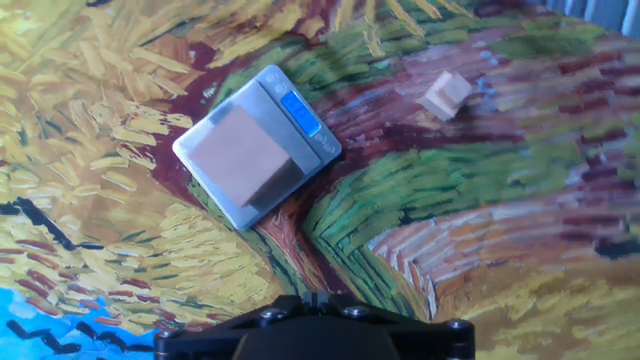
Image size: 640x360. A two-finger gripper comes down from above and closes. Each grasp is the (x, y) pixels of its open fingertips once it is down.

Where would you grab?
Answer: [[426, 71], [462, 123]]

